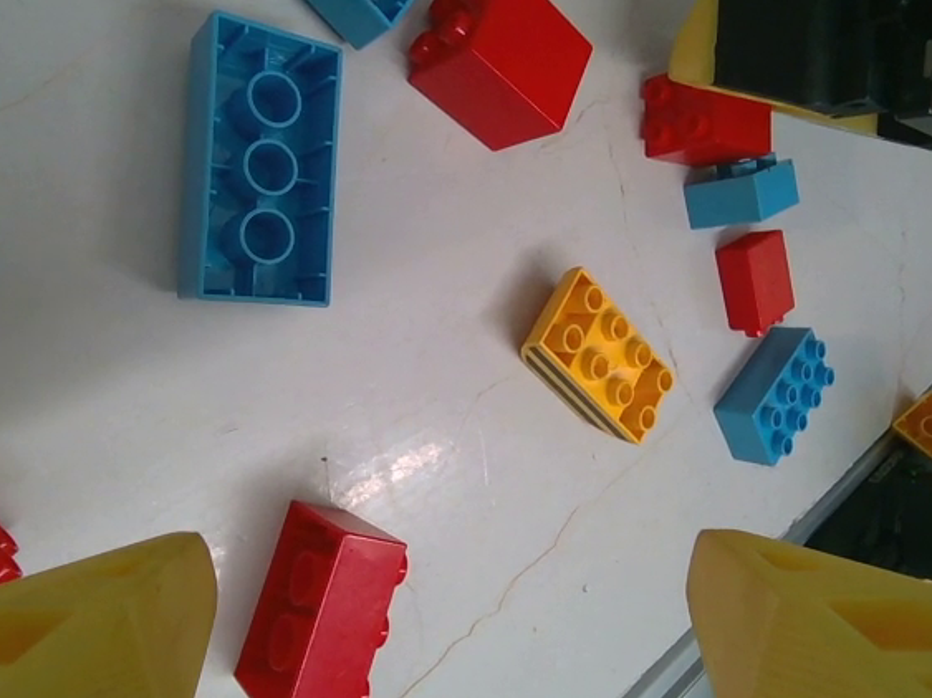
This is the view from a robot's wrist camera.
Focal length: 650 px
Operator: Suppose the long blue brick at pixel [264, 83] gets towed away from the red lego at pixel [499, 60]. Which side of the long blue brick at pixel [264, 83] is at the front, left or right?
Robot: left
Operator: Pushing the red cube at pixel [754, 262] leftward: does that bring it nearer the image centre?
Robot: yes
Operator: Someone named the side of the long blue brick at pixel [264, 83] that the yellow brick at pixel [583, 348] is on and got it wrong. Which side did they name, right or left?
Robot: left
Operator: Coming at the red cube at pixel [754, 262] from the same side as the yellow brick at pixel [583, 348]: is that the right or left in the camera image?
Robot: left
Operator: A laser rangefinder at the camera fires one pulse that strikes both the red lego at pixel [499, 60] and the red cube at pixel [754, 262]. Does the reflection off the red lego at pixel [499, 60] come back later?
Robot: no
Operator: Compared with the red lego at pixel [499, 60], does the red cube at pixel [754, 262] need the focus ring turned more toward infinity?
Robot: yes
